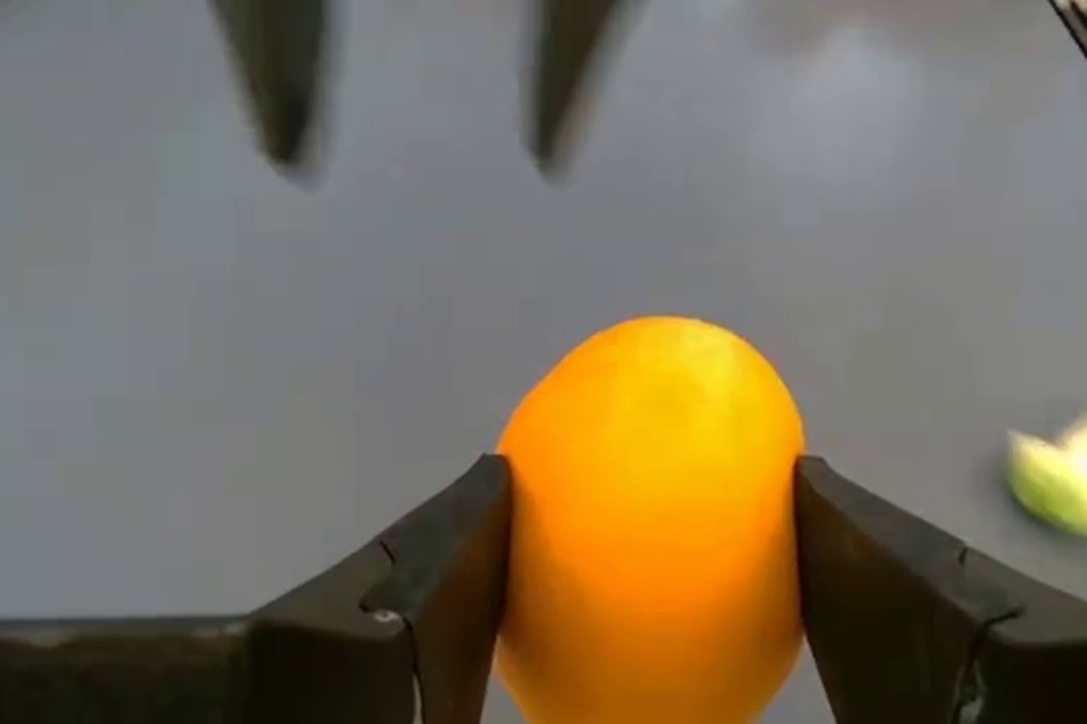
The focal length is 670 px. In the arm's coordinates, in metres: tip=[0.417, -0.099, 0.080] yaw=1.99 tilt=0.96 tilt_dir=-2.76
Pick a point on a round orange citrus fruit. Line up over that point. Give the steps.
Round orange citrus fruit: pixel (651, 513)
Going straight down, the gripper lands at: (652, 493)
Offset right in the image ≈ -0.003 m
Offset up in the image ≈ -0.013 m
Image right, in the arm's axes = (cos(yaw), sin(yaw)) = (cos(1.99), sin(1.99)) = (-0.407, 0.913)
Image up, in the arm's axes = (-sin(yaw), cos(yaw)) = (-0.913, -0.407)
Move = offset right · image right + offset up · image up = -0.003 · (-0.407, 0.913) + (-0.013) · (-0.913, -0.407) = (0.013, 0.003) m
Target = tip + move = (0.417, -0.099) + (0.013, 0.003) = (0.430, -0.096) m
Distance to move = √(0.013² + 0.003²) = 0.013 m
Already lined up (within 0.02 m)? 0.013 < 0.02, so yes
